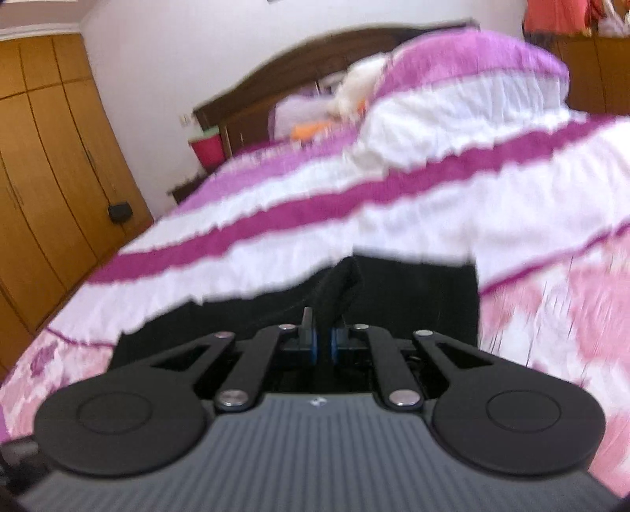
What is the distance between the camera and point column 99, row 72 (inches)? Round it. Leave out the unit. 72
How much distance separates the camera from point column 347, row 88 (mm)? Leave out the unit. 1341
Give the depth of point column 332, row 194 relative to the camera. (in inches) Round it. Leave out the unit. 23
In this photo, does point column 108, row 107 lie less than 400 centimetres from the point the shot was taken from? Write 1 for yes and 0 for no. 1
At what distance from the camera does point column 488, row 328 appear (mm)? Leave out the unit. 192
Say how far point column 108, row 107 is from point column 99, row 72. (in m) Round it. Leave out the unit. 0.41
